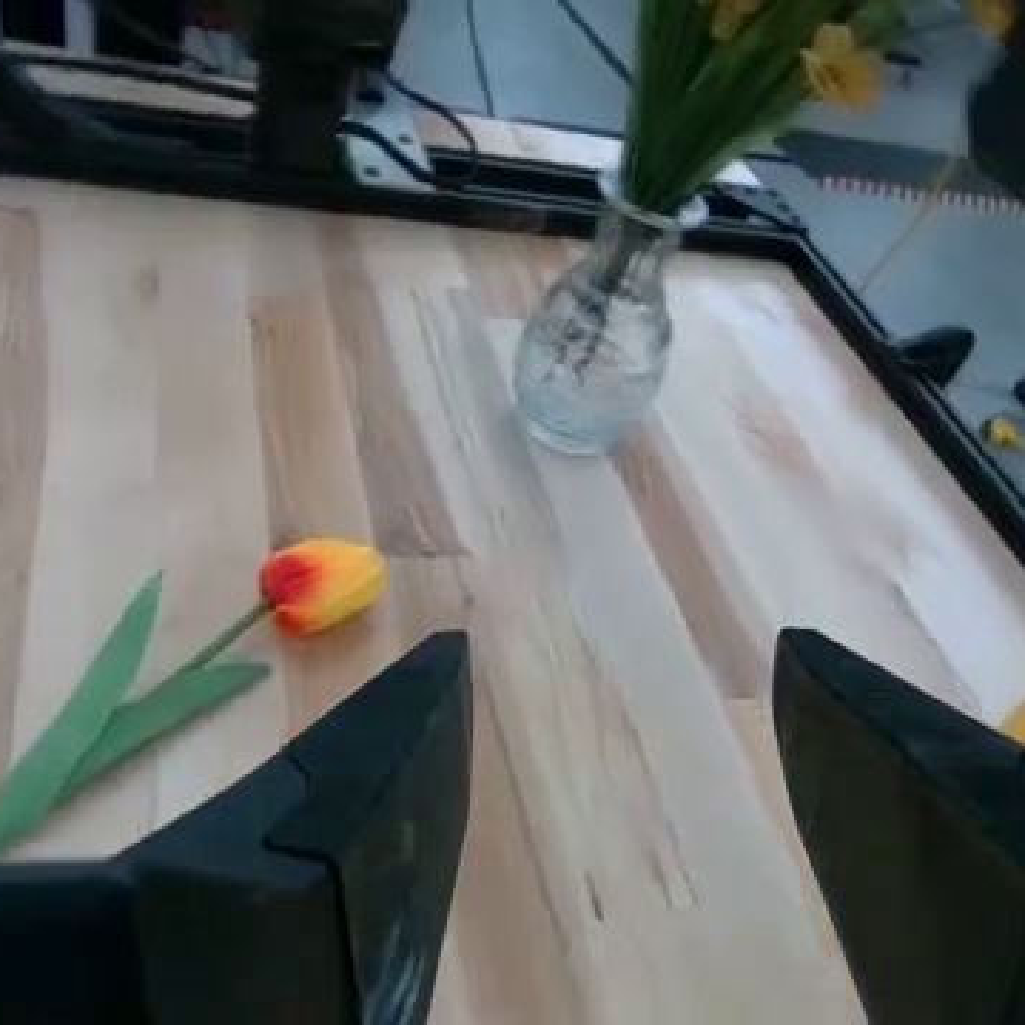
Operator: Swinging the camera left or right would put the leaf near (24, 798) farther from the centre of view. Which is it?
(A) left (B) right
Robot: B
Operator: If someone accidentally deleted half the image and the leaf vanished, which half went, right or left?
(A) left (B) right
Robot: A
